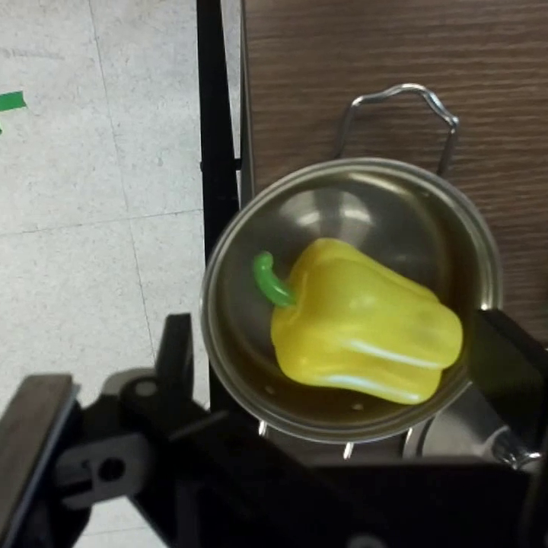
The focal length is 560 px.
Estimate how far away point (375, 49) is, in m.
0.187
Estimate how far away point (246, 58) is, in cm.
18.8
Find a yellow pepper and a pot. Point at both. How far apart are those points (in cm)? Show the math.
Yellow pepper: at (364, 328), depth ≈ 17.4 cm
Pot: at (374, 202), depth ≈ 18.8 cm
Gap across the image ≈ 4.2 cm
Depth gap = 18.8 − 17.4 = 1.4 cm
Straight-line distance = √(gap across the image² + depth gap²) = √(4.2² + 1.4²) = 4.4 cm
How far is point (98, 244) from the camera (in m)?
0.883
